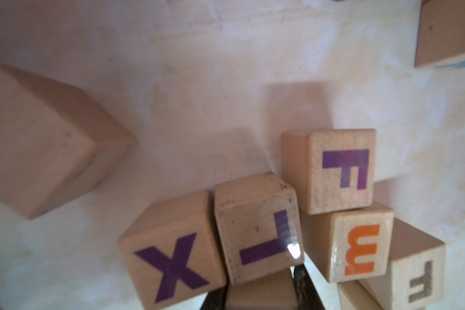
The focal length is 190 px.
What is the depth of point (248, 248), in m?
0.07
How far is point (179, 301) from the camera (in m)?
0.07
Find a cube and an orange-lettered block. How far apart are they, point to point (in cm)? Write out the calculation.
Cube: pixel (168, 244), depth ≈ 6.3 cm
Orange-lettered block: pixel (346, 238), depth ≈ 7.7 cm
Difference across the image ≈ 6.6 cm
Depth difference = 7.7 − 6.3 = 1.4 cm
Distance = √(difference across the image² + depth difference²) = √(6.6² + 1.4²) = 6.7 cm
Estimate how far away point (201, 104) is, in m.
0.09
